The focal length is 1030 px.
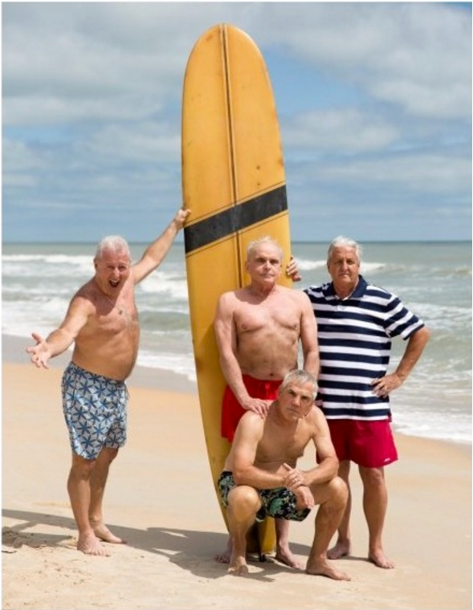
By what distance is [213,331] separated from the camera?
5.28 metres

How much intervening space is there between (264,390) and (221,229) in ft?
3.36

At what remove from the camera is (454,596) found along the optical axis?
15.6ft

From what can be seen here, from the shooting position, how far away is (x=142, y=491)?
6625 mm

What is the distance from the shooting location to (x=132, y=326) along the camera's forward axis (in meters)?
4.99

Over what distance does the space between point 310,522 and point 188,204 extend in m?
2.02

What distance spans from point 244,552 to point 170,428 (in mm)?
4115

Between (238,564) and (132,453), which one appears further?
(132,453)

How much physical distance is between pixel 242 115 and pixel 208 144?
9.7 inches

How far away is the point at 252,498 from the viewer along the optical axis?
177 inches

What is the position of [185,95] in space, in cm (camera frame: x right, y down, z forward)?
(-27, -113, 555)

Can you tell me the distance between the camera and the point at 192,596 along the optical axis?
430 cm

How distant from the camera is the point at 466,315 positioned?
17359 millimetres

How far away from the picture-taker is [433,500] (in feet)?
21.7

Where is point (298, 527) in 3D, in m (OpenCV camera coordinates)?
(0.35, 1.28, 5.91)

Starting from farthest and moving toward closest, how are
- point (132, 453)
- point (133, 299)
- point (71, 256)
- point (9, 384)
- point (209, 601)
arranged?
1. point (71, 256)
2. point (9, 384)
3. point (132, 453)
4. point (133, 299)
5. point (209, 601)

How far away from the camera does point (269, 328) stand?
480cm

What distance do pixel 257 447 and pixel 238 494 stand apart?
23cm

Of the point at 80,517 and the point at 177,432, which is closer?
the point at 80,517

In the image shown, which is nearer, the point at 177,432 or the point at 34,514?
the point at 34,514

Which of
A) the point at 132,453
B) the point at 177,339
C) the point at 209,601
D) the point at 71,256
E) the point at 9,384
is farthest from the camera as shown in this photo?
the point at 71,256

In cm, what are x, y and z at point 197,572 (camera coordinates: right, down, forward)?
(-18, 122, 469)

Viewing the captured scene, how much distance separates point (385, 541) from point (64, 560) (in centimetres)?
191
